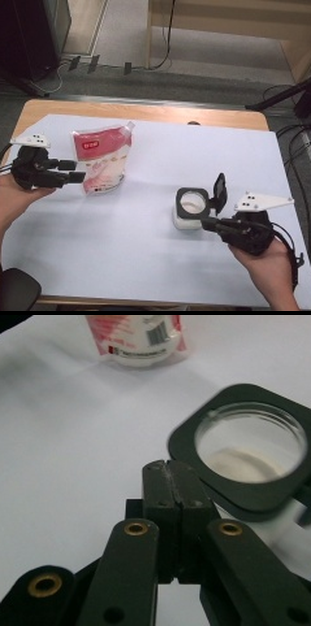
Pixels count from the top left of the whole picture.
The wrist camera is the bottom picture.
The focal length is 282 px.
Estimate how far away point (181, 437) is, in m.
0.163
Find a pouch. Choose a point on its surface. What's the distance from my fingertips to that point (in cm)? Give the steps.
Where the fingertips would meet: pixel (165, 492), depth ≈ 11.2 cm
Pouch: pixel (137, 337), depth ≈ 29.8 cm
Forward = object depth - fingertip depth = 29.8 - 11.2 = 18.6 cm
Right of the fingertips ≈ -1.4 cm
Down from the fingertips ≈ -15.0 cm
Straight-line distance = √(forward² + right² + down²) = √(18.6² + (-1.4)² + (-15.0)²) = 23.9 cm
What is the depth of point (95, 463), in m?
0.277
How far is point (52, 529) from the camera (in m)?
0.248
